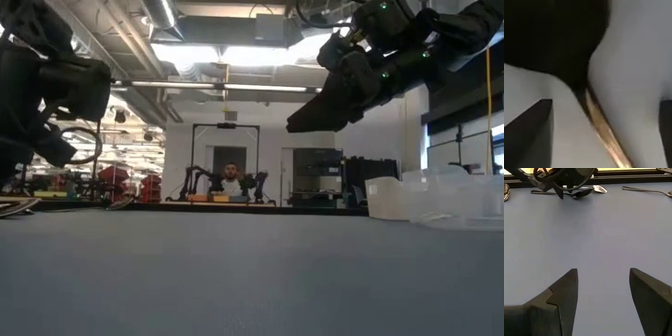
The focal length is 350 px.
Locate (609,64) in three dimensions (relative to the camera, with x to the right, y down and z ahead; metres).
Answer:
(0.006, -0.006, 0.097)

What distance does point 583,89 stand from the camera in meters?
0.10

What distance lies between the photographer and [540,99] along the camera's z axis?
105 millimetres

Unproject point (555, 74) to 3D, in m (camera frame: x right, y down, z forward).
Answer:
(-0.009, -0.003, 0.097)

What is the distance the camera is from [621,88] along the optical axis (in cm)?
10.2

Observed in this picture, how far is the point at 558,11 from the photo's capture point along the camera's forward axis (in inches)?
3.39

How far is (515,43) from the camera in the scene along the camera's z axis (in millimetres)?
93

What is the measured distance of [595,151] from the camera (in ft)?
0.38

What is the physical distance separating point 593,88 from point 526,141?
32 millimetres

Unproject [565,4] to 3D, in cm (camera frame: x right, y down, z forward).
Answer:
(-0.6, -2.0, 8.5)

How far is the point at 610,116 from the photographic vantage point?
0.354 feet

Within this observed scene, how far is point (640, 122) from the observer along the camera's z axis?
0.11 metres

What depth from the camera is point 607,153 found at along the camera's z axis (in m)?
0.12
